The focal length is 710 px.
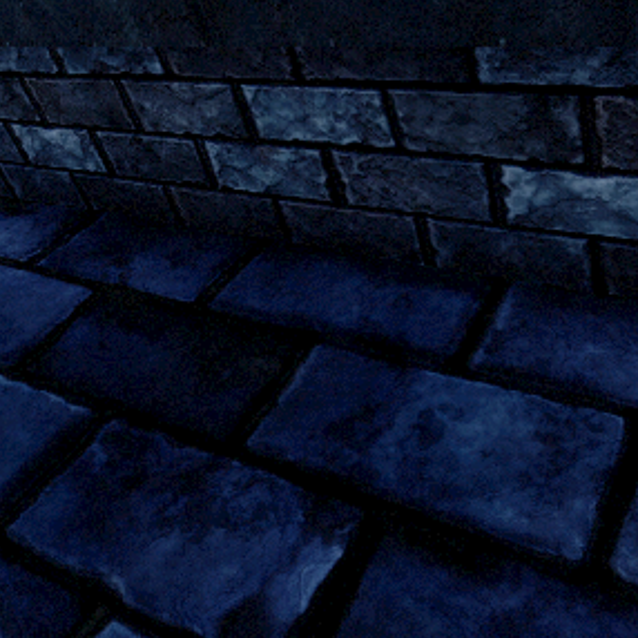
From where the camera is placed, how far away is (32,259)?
208 centimetres

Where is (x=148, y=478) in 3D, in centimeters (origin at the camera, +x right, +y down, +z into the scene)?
(-29, 26, 136)

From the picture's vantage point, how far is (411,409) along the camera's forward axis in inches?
50.2

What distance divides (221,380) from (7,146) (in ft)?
3.91

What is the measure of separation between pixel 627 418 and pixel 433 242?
542 millimetres

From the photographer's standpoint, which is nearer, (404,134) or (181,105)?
(404,134)

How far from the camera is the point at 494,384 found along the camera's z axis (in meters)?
1.25

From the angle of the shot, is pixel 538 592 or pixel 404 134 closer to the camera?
pixel 538 592

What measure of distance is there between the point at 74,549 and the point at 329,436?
436 mm

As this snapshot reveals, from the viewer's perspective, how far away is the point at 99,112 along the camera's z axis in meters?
1.83

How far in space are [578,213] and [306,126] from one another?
0.59 meters

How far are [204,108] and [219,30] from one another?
0.24 metres

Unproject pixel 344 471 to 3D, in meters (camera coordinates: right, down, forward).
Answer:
(0.05, 0.24, 1.24)

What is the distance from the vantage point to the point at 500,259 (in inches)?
56.1

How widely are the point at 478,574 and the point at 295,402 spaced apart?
464 mm

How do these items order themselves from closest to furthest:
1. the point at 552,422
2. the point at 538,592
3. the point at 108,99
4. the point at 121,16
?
the point at 538,592, the point at 552,422, the point at 121,16, the point at 108,99

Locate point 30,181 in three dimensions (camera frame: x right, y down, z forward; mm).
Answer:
(-873, -439, 2281)

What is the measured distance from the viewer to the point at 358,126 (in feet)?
4.54

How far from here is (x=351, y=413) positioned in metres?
1.32

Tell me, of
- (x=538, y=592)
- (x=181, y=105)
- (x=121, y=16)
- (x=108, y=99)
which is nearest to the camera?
(x=538, y=592)

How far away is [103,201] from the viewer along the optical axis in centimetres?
212

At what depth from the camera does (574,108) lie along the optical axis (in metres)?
1.09

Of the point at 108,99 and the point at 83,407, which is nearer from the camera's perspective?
the point at 83,407
